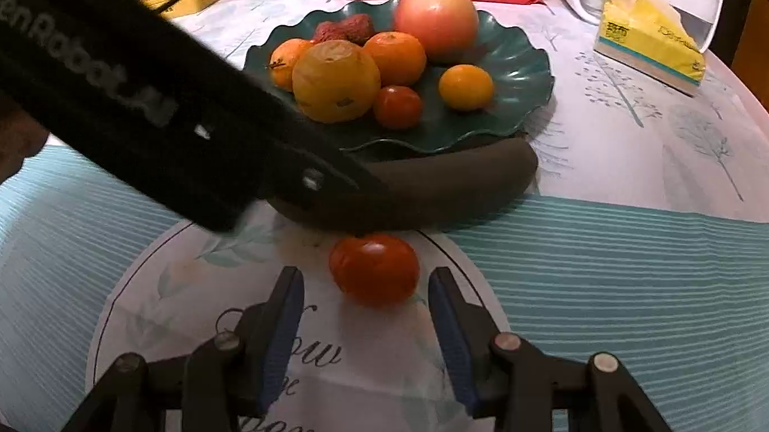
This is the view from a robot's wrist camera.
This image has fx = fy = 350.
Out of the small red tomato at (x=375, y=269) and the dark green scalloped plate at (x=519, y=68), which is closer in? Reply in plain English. Weighing the small red tomato at (x=375, y=269) against the dark green scalloped plate at (x=519, y=68) for camera distance, the nearer is the small red tomato.
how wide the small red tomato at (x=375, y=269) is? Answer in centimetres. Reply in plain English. The span of the small red tomato at (x=375, y=269) from edge to edge is 3.3 cm.
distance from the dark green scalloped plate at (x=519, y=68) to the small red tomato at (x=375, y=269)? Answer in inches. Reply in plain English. Between the dark green scalloped plate at (x=519, y=68) and the small red tomato at (x=375, y=269), the distance is 8.1 in.
